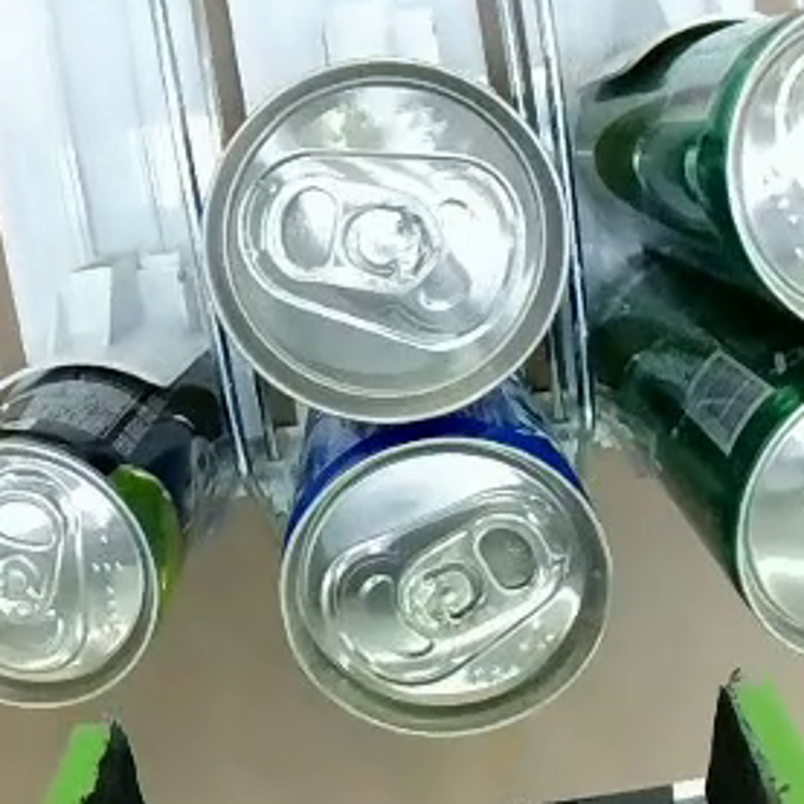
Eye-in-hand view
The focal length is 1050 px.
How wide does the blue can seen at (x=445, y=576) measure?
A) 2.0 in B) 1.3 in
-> A
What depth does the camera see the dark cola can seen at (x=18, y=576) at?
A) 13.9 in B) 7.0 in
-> B
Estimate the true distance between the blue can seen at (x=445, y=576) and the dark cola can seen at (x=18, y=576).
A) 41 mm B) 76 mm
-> B
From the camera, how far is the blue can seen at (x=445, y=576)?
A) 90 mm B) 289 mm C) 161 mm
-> C
